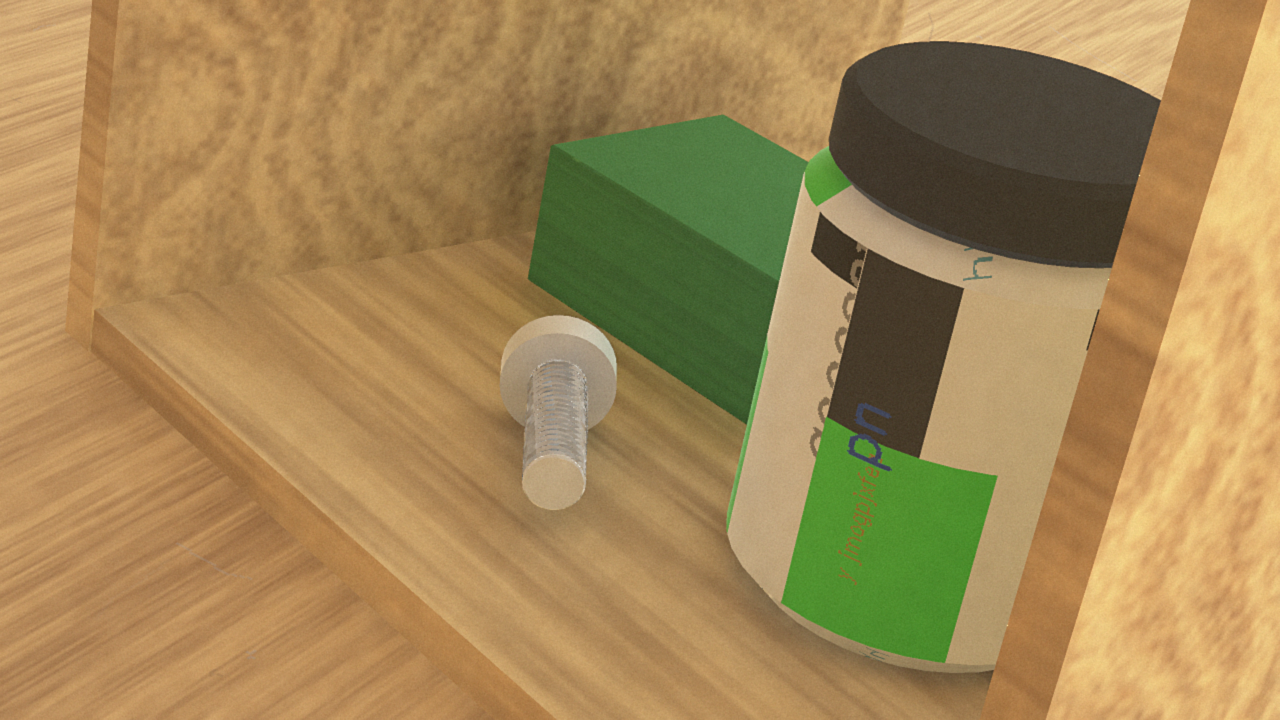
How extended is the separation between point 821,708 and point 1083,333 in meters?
0.078

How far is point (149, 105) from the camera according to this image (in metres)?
0.486

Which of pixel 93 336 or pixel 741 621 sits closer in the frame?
pixel 741 621

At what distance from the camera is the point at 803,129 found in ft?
2.026

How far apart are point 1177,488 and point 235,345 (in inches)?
9.32

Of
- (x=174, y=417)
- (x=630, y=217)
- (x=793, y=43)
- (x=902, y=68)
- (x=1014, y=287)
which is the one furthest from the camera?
(x=793, y=43)

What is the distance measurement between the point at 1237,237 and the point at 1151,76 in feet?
1.651

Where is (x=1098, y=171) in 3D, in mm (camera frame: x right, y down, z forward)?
(74, -30, 398)

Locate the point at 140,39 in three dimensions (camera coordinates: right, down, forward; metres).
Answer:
(-0.096, -0.062, 0.477)

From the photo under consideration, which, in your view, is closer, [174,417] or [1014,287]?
[1014,287]

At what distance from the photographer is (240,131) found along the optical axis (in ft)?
1.652

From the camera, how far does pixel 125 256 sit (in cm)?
49.9

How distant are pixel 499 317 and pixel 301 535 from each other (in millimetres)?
92

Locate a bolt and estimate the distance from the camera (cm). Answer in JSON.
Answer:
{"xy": [557, 402], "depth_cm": 46.4}

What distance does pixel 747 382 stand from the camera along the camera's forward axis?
0.503 metres

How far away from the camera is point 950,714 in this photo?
42.5 centimetres

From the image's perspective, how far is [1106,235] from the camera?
1.300 feet

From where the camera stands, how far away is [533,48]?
54.5 centimetres
